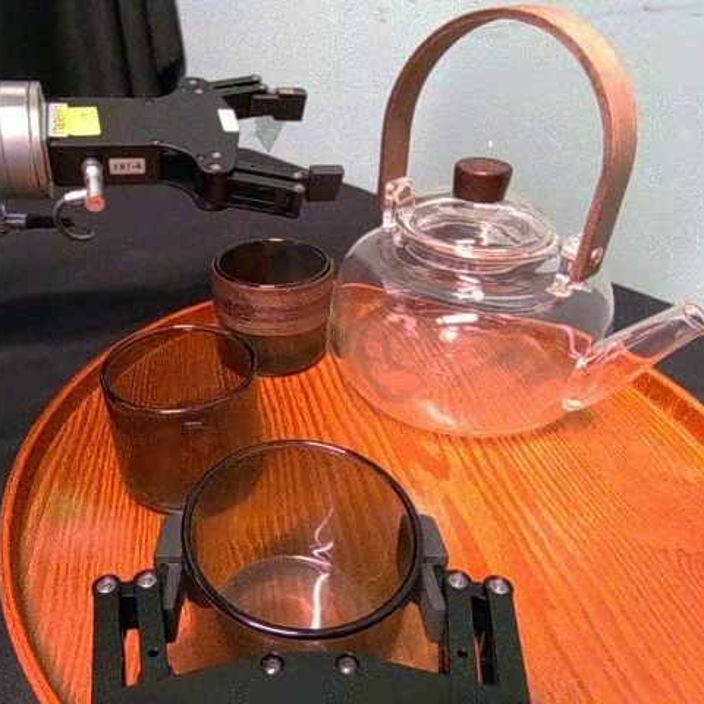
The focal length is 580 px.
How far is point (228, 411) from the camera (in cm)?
24.0
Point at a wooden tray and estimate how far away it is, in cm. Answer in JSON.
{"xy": [607, 512], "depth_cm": 25.1}
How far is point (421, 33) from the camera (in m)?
0.531
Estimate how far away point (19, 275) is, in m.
0.481
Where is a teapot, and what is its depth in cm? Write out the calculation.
Position in the image: (471, 316)
Edges: (422, 46), (551, 421)
Apparent size = √((551 - 422)² + (421 - 46)²) = 397 px
Real size ≈ 19.0 cm
Depth = focal length · real size / apparent size = 580 · 19.0 / 397 = 27.8 cm
